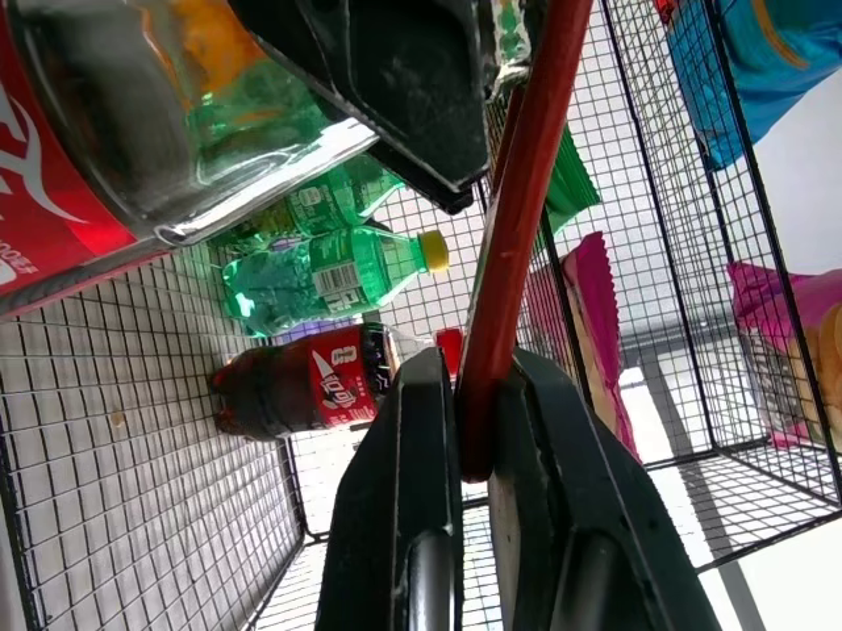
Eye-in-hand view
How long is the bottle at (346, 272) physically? Roughly 161 millimeters.
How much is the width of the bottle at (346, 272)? Roughly 57 millimeters.
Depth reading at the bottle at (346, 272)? That's 354 millimeters.
